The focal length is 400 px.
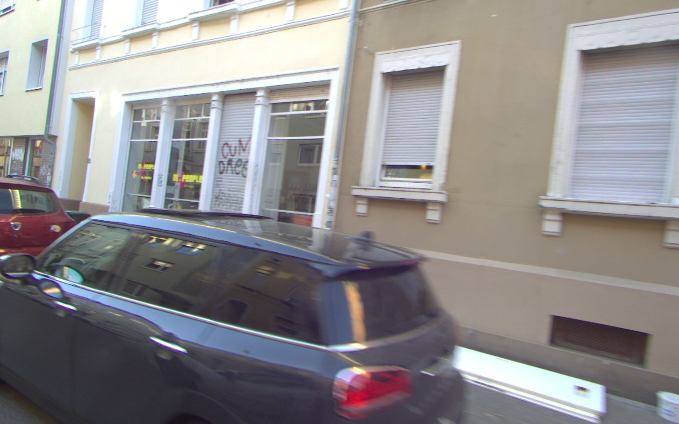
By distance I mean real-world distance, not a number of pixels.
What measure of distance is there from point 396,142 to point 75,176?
999cm

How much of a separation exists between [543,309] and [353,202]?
2944mm

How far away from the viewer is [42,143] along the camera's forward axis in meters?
12.0

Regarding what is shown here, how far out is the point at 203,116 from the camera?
867 centimetres

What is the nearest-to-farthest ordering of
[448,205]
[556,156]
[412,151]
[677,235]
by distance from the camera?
[677,235]
[556,156]
[448,205]
[412,151]

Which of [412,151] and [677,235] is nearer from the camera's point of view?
[677,235]

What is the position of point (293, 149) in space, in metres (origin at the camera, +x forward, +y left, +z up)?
(12.93, 1.47, 1.89)

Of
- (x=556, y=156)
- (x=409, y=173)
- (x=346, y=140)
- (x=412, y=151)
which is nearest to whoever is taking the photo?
(x=556, y=156)

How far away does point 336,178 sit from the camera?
624 cm

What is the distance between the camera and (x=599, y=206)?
4308mm

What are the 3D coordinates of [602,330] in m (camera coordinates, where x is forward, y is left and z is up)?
(4.28, -2.88, -1.24)

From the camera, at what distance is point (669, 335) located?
152 inches

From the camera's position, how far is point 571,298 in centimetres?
436

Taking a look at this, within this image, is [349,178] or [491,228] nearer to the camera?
[491,228]

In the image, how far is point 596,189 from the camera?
4.58 m

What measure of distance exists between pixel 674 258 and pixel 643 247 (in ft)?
0.90

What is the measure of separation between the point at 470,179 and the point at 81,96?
35.2ft

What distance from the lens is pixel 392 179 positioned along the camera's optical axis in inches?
245

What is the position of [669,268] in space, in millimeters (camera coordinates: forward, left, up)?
(3992, -3349, -555)

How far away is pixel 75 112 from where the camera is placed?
37.8 ft

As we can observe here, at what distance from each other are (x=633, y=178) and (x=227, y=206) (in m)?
6.49

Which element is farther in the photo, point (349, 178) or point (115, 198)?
point (115, 198)

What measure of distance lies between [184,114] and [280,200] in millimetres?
3419
